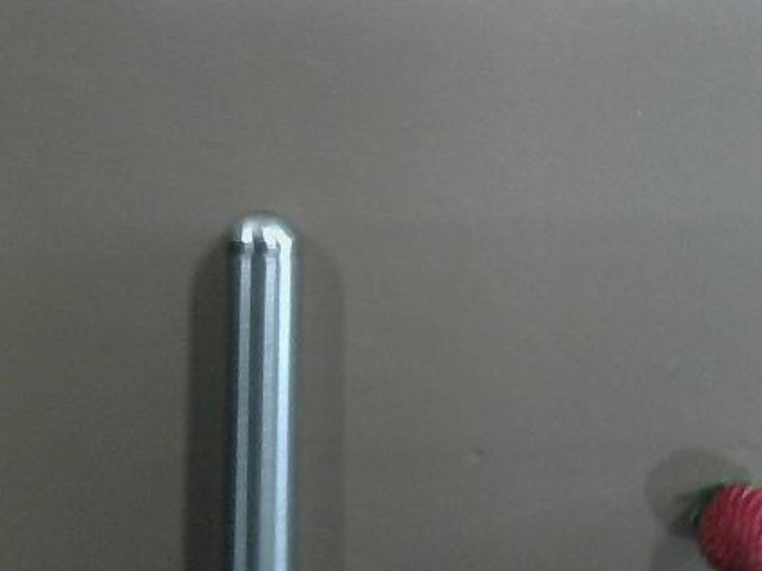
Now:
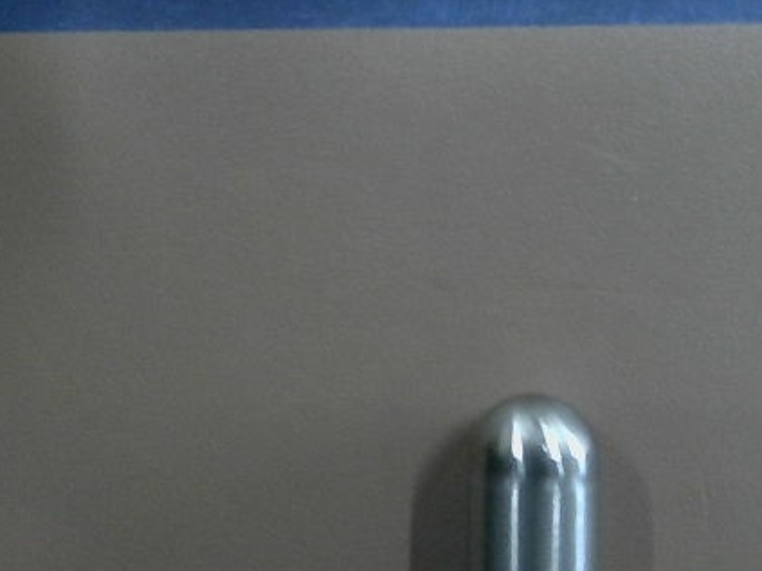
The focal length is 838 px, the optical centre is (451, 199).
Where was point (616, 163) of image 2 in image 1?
[323, 69]
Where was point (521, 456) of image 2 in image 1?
[249, 241]
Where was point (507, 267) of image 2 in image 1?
[252, 135]
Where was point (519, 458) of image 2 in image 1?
[247, 242]
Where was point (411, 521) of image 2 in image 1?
[191, 297]
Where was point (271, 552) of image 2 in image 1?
[98, 318]
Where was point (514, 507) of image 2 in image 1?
[243, 272]
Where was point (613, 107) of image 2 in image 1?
[320, 33]
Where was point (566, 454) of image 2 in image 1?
[279, 241]
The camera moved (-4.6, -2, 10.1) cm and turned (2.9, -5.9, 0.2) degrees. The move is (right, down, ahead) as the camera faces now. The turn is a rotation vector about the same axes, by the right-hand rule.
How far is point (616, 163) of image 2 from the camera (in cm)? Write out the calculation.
In image 1: (323, 69)
Lens distortion: small
With the camera's turn undone = (323, 69) rotated by (-2.9, 5.9, -0.2) degrees = (410, 114)
Parallax in x = 410 - 616 = -206 px
Pixels from centre = 410 - 451 = -41 px
Depth = (focal length * move right - pixels from centre * move ahead) / parallax = (838 * (-4.6) - (-41) * 10.1) / (-206) = (-3854.8 - (-414.1)) / (-206) = -3440.7 / (-206) = 16.7 cm
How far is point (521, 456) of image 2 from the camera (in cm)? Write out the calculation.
In image 1: (249, 241)
Lens distortion: small
With the camera's turn undone = (249, 241) rotated by (-2.9, 5.9, -0.2) degrees = (338, 283)
Parallax in x = 338 - 521 = -183 px
Pixels from centre = 338 - 451 = -113 px
Depth = (focal length * move right - pixels from centre * move ahead) / parallax = (838 * (-4.6) - (-113) * 10.1) / (-183) = (-3854.8 - (-1141.3)) / (-183) = -2713.5 / (-183) = 14.8 cm
